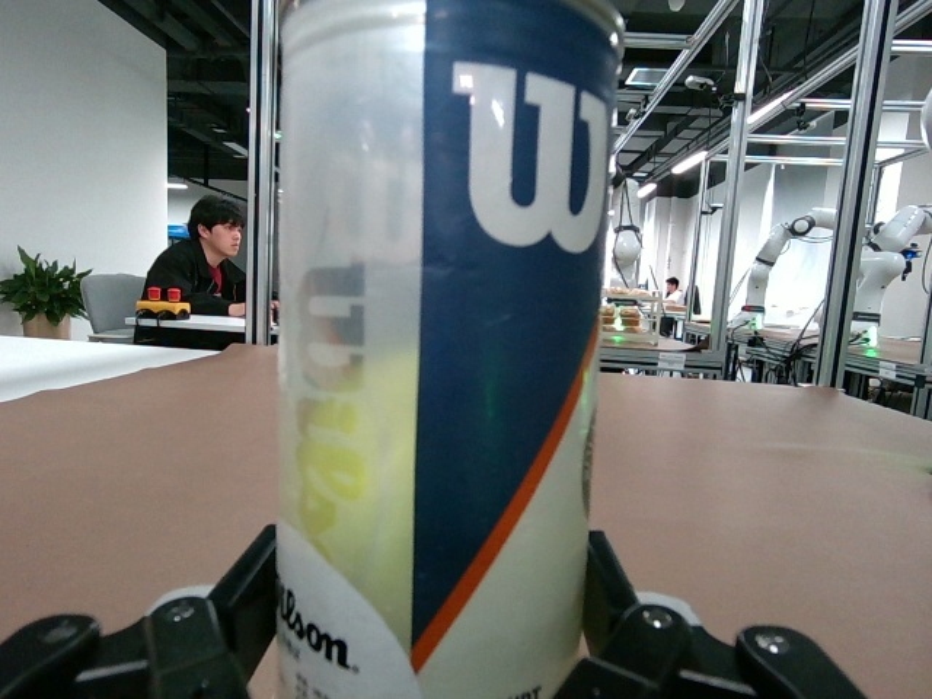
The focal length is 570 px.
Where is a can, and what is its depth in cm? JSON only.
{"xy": [439, 335], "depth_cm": 9.7}
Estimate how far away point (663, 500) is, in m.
0.444
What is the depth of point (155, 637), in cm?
10.2
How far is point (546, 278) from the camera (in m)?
0.100
